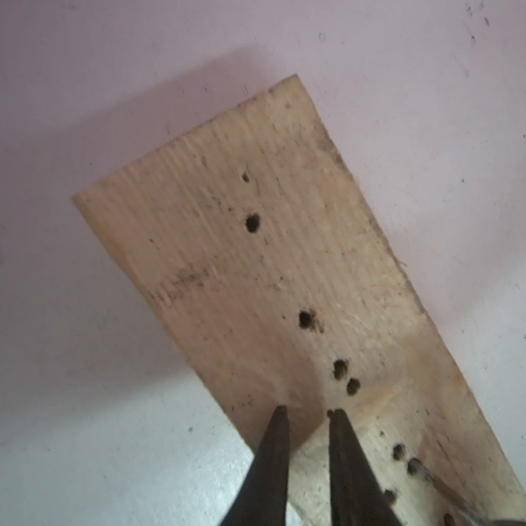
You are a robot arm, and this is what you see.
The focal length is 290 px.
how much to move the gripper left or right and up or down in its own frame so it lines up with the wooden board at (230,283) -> left: 1.0 inches, then up: 1.5 inches
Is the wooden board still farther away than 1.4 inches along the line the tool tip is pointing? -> nope
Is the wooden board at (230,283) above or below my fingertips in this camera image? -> above
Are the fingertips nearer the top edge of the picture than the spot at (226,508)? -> yep
